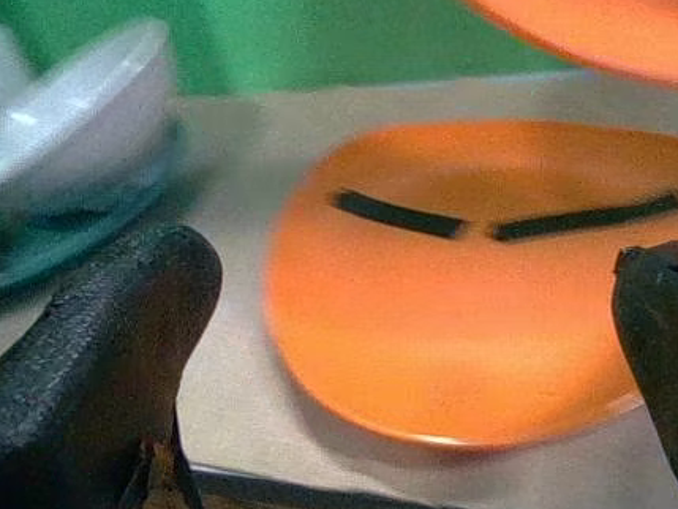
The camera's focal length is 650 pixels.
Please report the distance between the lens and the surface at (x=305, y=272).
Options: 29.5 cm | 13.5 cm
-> 29.5 cm
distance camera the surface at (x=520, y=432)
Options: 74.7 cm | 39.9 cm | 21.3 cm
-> 21.3 cm
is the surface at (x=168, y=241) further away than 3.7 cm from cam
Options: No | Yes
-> Yes
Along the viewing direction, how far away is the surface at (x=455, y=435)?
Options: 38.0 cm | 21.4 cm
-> 21.4 cm
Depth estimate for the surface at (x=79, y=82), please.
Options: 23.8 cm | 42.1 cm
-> 42.1 cm
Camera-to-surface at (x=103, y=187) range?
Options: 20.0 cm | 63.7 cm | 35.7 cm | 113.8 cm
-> 35.7 cm
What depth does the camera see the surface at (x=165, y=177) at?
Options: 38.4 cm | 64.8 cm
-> 38.4 cm
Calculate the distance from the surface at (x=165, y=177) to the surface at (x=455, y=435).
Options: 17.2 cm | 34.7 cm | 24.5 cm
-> 24.5 cm
